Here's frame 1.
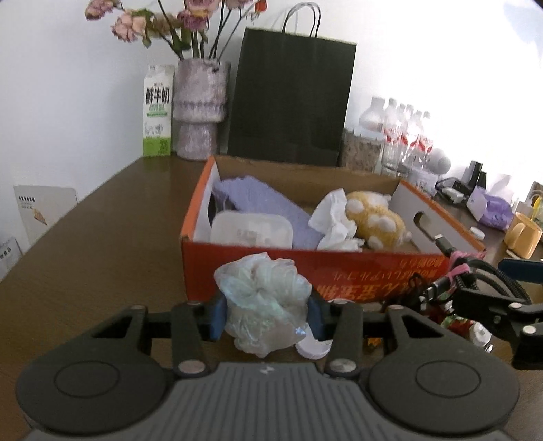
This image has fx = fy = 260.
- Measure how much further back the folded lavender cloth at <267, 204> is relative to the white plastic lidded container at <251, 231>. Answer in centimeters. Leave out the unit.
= 12.8
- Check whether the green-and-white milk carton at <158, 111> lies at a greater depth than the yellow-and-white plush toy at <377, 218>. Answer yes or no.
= yes
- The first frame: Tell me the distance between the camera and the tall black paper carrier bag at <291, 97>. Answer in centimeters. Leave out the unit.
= 52.0
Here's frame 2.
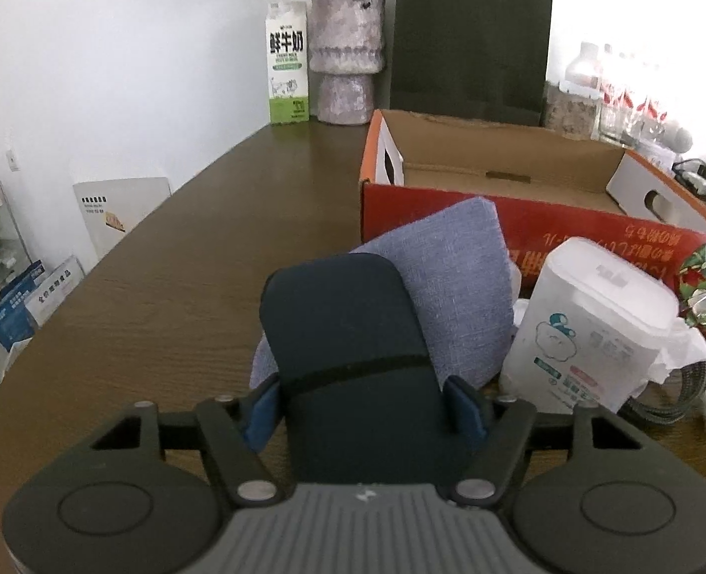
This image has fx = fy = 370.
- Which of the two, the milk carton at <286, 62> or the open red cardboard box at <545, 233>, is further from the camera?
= milk carton
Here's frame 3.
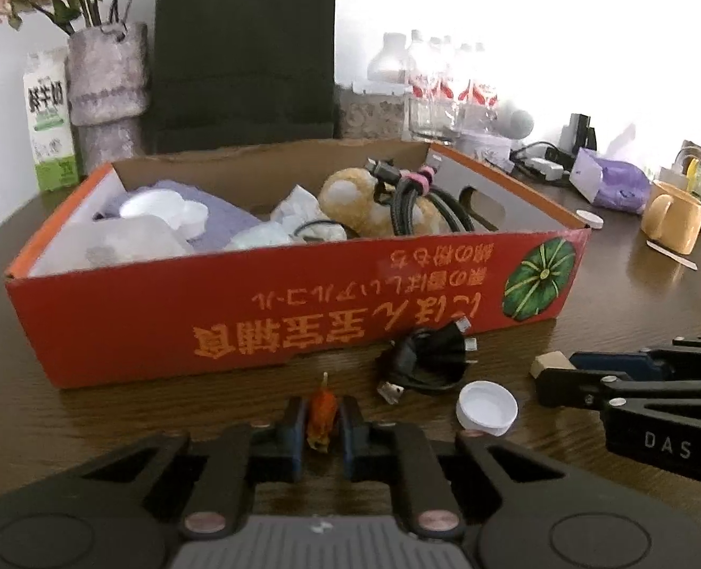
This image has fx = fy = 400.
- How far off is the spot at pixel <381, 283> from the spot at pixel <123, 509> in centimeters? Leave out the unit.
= 15.1
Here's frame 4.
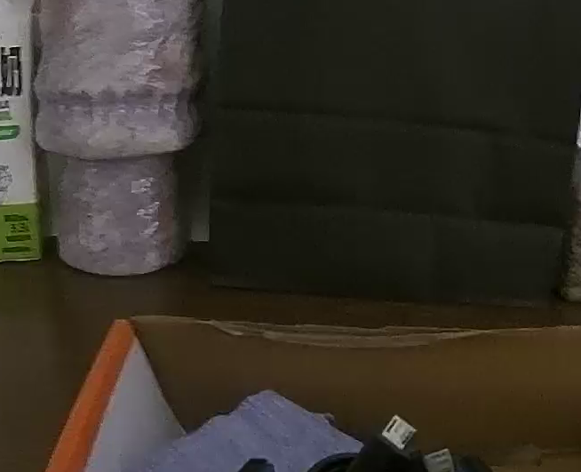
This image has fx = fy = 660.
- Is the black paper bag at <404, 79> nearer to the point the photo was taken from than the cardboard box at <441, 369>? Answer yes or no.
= no
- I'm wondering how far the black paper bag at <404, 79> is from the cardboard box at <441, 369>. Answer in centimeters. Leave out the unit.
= 22.8
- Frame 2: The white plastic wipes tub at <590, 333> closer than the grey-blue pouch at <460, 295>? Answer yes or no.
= yes
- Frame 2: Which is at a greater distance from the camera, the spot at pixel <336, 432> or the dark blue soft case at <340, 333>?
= dark blue soft case at <340, 333>
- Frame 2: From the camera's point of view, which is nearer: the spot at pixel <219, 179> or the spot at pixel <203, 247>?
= spot at pixel <203, 247>
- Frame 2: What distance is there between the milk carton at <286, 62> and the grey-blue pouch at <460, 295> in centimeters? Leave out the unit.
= 57.9
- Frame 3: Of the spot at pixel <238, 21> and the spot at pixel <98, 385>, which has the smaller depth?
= spot at pixel <98, 385>
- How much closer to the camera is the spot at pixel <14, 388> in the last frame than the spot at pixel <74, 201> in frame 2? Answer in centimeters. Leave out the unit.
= 62.3
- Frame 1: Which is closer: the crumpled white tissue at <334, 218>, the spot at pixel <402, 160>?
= crumpled white tissue at <334, 218>
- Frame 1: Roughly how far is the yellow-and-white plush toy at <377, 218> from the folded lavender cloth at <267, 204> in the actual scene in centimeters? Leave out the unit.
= 14.3
